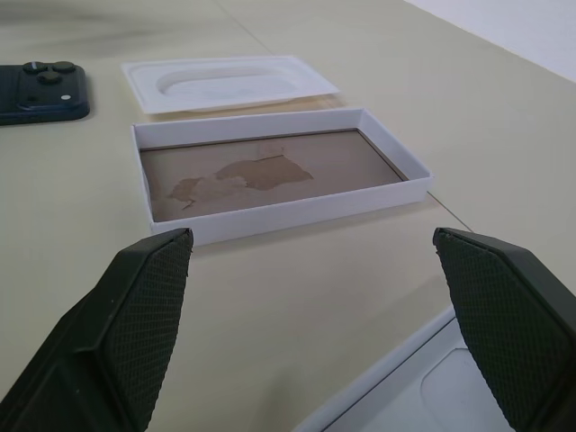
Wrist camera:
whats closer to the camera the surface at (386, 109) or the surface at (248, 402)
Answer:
surface at (248, 402)
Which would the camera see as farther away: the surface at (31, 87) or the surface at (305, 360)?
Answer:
surface at (31, 87)
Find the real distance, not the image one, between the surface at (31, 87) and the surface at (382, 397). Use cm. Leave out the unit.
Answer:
31.3
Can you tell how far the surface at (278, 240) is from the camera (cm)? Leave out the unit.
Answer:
19.7
